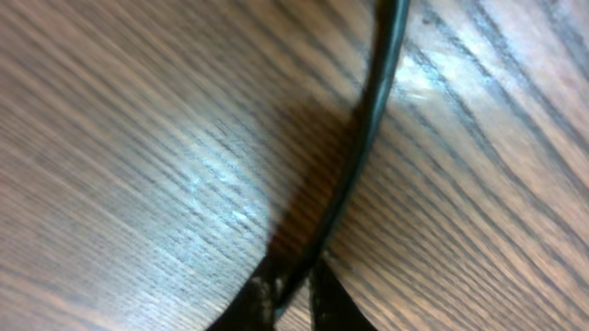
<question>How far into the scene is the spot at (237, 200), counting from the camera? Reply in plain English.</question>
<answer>3.3 inches or so.</answer>
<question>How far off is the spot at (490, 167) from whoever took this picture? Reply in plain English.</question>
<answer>Around 2.8 inches.</answer>
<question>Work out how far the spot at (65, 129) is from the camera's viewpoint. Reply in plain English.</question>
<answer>3.1 inches, roughly.</answer>
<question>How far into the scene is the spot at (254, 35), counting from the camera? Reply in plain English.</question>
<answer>About 2.5 inches from the camera.</answer>
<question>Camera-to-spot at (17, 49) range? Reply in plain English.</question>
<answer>About 2.8 inches.</answer>
